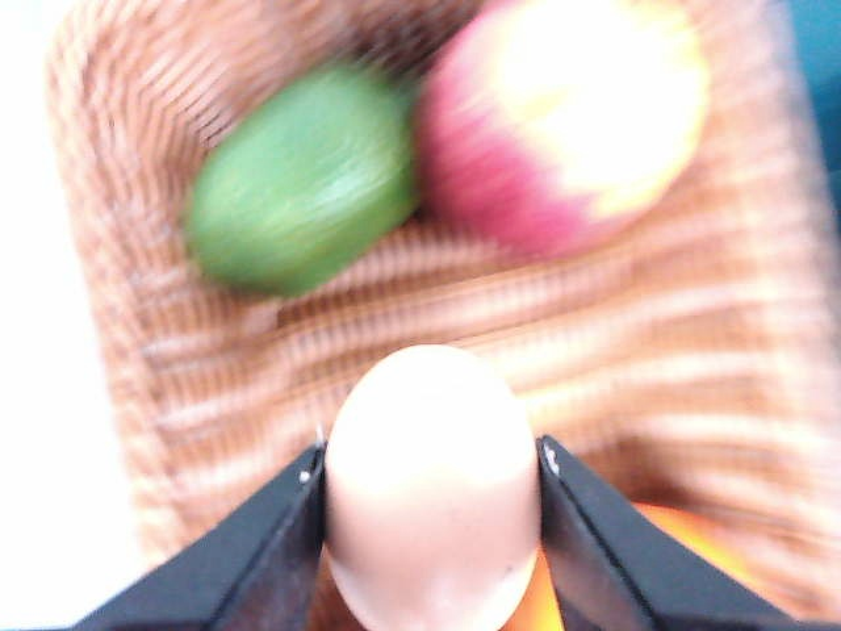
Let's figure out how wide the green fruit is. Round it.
5 cm

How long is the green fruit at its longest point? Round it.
7 cm

